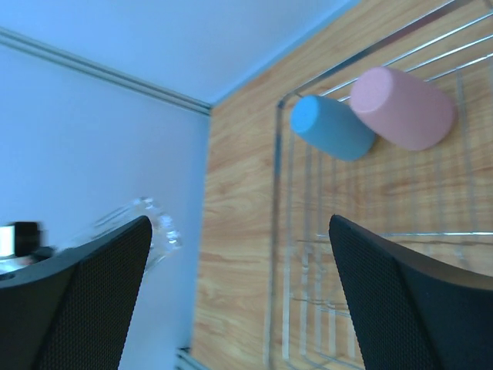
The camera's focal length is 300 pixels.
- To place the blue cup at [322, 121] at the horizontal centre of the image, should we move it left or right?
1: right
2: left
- 2
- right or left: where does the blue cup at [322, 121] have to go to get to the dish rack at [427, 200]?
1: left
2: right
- 2
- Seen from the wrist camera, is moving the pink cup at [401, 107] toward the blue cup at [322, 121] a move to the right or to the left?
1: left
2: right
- 1
